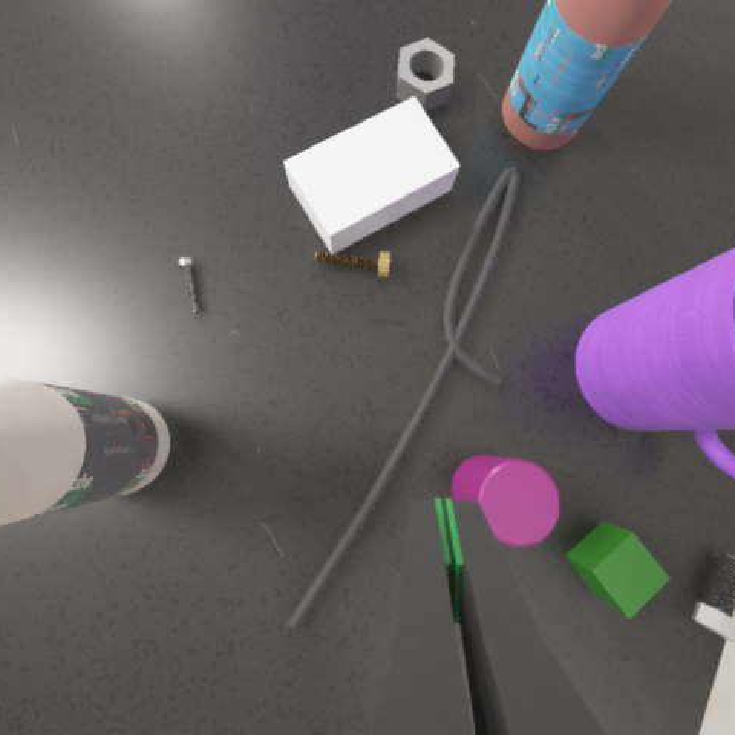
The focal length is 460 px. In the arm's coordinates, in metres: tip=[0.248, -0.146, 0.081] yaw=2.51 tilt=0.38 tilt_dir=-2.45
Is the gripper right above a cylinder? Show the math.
Cylinder: pixel (510, 496)
Going straight down, the gripper lands at: (392, 473)
Offset right in the picture ≈ 0.047 m
Offset up in the picture ≈ -0.005 m
Picture right, in the arm's axes = (cos(yaw), sin(yaw)) = (cos(2.51), sin(2.51)) = (-0.807, 0.590)
Picture up, in the arm's axes = (-sin(yaw), cos(yaw)) = (-0.590, -0.807)
Move = offset right × picture right + offset up × picture up = 0.047 × (-0.807, 0.590) + (-0.005) × (-0.590, -0.807) = (-0.035, 0.032) m
Goal = tip + move = (0.248, -0.146) + (-0.035, 0.032) = (0.213, -0.114) m
Length of the move = √((-0.035)² + 0.032²) = 0.047 m
Lined up (within 0.02 m)? 0.047 ≥ 0.02, so no
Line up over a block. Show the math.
Block: pixel (617, 568)
Going straight down, the gripper lands at: (392, 473)
Offset right in the picture ≈ 0.112 m
Offset up in the picture ≈ -0.042 m
Picture right, in the arm's axes = (cos(yaw), sin(yaw)) = (cos(2.51), sin(2.51)) = (-0.807, 0.590)
Picture up, in the arm's axes = (-sin(yaw), cos(yaw)) = (-0.590, -0.807)
Move = offset right × picture right + offset up × picture up = 0.112 × (-0.807, 0.590) + (-0.042) × (-0.590, -0.807) = (-0.066, 0.100) m
Goal = tip + move = (0.248, -0.146) + (-0.066, 0.100) = (0.182, -0.046) m
Length of the move = √((-0.066)² + 0.100²) = 0.120 m
Lined up before moving (within 0.02 m)? 0.120 ≥ 0.02, so no
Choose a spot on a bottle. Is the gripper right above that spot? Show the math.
Bottle: pixel (26, 450)
Going straight down, the gripper lands at: (392, 473)
Offset right in the picture ≈ -0.122 m
Offset up in the picture ≈ 0.012 m
Picture right, in the arm's axes = (cos(yaw), sin(yaw)) = (cos(2.51), sin(2.51)) = (-0.807, 0.590)
Picture up, in the arm's axes = (-sin(yaw), cos(yaw)) = (-0.590, -0.807)
Move = offset right × picture right + offset up × picture up = -0.122 × (-0.807, 0.590) + 0.012 × (-0.590, -0.807) = (0.091, -0.082) m
Goal = tip + move = (0.248, -0.146) + (0.091, -0.082) = (0.339, -0.228) m
Length of the move = √(0.091² + (-0.082)²) = 0.122 m
Lined up (within 0.02 m)? 0.122 ≥ 0.02, so no
